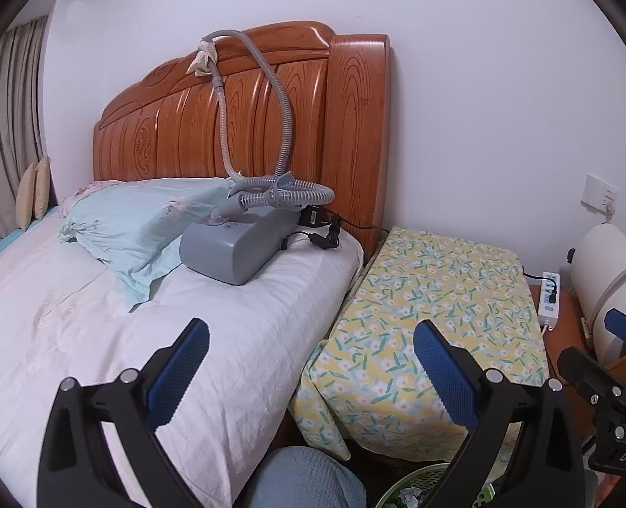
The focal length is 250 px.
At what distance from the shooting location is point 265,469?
0.235m

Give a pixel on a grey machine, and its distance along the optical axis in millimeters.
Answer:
[237,246], 366 millimeters

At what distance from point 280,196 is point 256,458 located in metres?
0.355

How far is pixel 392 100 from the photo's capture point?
551mm

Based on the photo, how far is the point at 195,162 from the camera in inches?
26.98

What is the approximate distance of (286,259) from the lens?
45.9cm

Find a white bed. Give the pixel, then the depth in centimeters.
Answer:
[130,337], 28.6 centimeters

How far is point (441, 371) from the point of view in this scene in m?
0.080

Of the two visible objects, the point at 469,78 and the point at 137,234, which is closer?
the point at 137,234

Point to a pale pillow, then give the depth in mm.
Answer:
(138,226), 409 mm

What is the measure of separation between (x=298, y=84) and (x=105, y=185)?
1.034m

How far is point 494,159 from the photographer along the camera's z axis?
0.507 meters

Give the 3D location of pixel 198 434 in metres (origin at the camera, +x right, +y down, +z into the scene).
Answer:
(-0.120, 0.189, 0.196)

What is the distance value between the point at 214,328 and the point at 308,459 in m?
0.222

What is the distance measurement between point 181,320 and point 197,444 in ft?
0.593

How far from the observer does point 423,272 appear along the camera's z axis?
1.639 ft

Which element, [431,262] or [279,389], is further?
[431,262]

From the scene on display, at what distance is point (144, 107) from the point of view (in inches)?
30.03

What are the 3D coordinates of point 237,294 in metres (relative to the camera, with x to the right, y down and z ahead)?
(-0.115, 0.062, 0.370)

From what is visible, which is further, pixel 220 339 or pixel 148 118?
pixel 148 118
